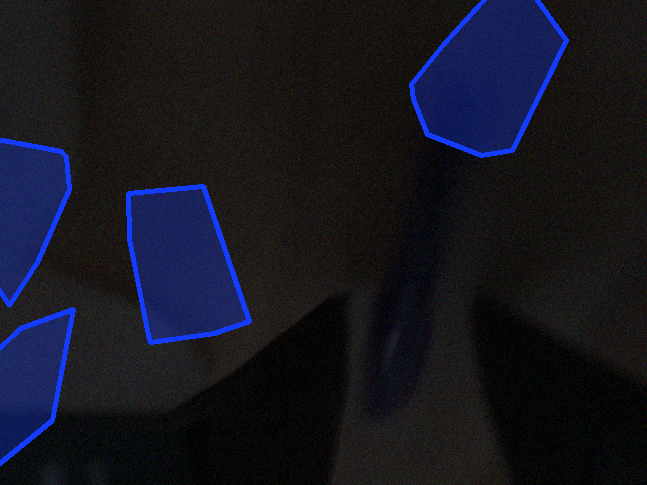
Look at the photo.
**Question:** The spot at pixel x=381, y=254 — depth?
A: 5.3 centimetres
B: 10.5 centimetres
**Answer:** B

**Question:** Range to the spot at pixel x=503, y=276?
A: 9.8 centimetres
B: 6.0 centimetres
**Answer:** A

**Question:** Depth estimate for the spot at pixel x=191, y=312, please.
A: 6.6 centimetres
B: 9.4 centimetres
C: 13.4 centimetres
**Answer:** C

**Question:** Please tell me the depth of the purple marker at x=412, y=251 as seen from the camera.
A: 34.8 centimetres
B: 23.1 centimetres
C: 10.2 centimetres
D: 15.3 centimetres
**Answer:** C

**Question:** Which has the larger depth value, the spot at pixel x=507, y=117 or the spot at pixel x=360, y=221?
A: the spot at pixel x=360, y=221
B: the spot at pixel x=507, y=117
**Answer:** A

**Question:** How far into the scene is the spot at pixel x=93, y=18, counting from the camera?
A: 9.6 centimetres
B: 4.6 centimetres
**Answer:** A

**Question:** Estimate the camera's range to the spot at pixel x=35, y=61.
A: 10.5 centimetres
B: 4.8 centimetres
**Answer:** A

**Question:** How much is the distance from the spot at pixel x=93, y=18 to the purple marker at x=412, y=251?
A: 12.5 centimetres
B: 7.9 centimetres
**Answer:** B

